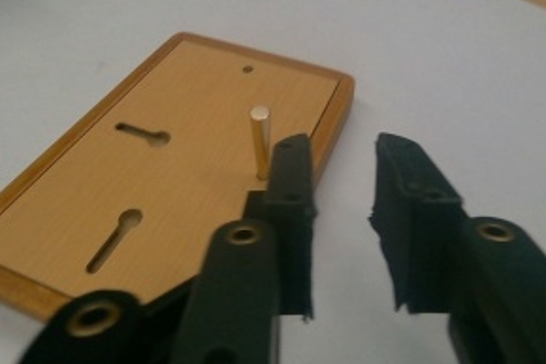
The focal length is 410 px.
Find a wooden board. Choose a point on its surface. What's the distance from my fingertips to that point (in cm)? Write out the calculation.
Where the fingertips would meet: pixel (340, 161), depth ~ 11.2 cm
Wooden board: pixel (179, 180), depth ~ 18.4 cm
Ahead = object depth - fingertip depth = 18.4 - 11.2 = 7.2 cm
Right of the fingertips ~ -6.6 cm
Down from the fingertips ~ 1.3 cm
Straight-line distance = sqrt(ahead**2 + right**2 + down**2) = sqrt(7.2**2 + (-6.6)**2 + 1.3**2) = 9.9 cm
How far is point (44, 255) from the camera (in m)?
0.155
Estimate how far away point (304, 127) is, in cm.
20.9
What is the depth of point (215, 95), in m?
0.223
